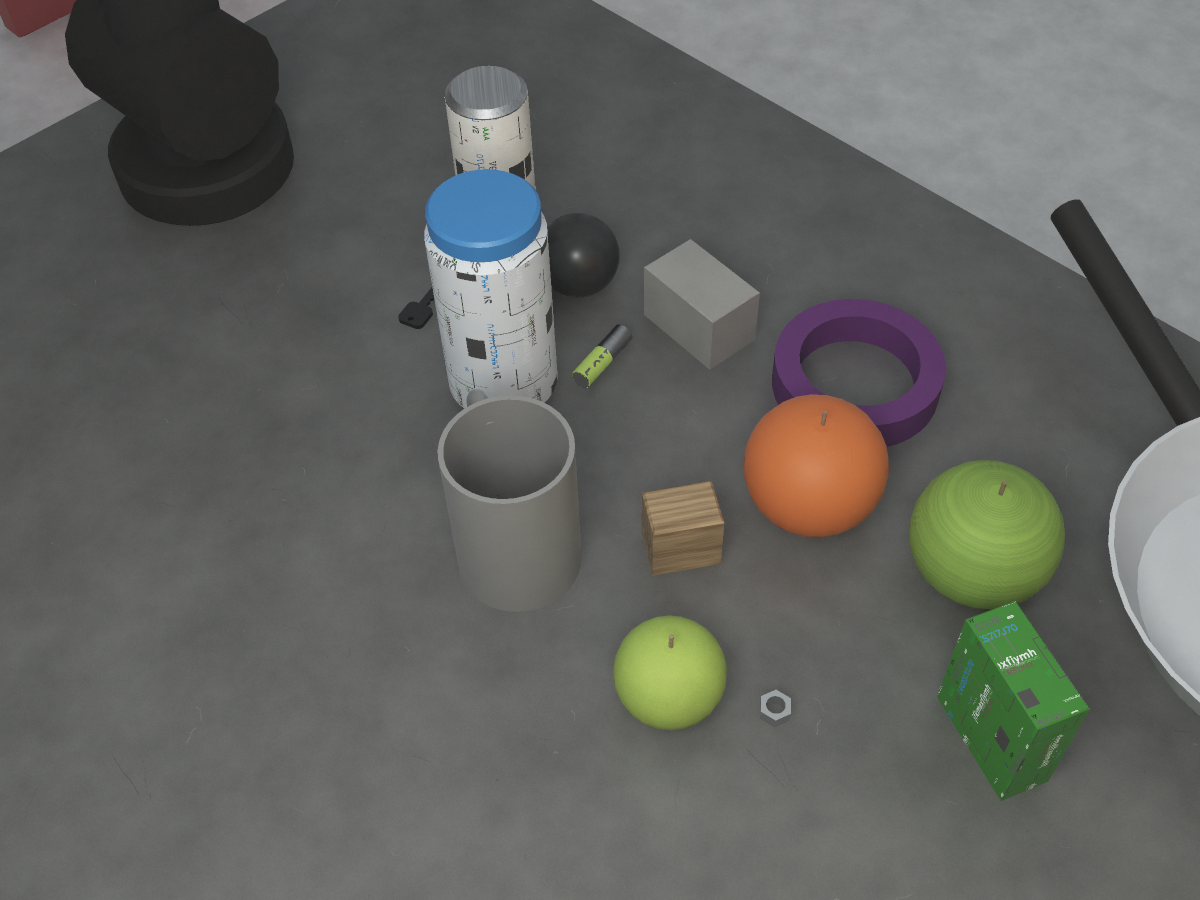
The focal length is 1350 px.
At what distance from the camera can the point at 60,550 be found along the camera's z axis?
806 mm

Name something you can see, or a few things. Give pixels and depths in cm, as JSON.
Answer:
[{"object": "jar", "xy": [492, 285], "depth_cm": 76.0}, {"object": "key", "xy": [417, 312], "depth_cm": 91.6}]

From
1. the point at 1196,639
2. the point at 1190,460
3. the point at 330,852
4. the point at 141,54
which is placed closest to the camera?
the point at 330,852

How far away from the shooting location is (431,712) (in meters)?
0.735

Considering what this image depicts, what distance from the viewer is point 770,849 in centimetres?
68.3

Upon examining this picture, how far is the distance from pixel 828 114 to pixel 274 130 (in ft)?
3.881

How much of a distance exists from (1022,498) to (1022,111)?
1423 mm

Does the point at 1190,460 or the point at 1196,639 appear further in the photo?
the point at 1190,460

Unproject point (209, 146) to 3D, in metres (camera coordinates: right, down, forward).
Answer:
(-0.271, -0.211, 0.935)

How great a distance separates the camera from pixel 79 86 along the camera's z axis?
6.788 ft

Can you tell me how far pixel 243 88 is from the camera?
93.0cm

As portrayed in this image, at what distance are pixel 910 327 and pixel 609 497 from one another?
0.748 ft

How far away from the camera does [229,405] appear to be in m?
0.873

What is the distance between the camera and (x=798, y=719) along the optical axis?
0.727 meters

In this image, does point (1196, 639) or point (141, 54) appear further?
point (141, 54)

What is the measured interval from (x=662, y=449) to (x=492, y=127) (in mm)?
229

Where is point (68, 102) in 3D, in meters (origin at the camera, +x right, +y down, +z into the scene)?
(-0.808, -0.528, 2.045)

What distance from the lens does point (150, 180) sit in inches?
37.71
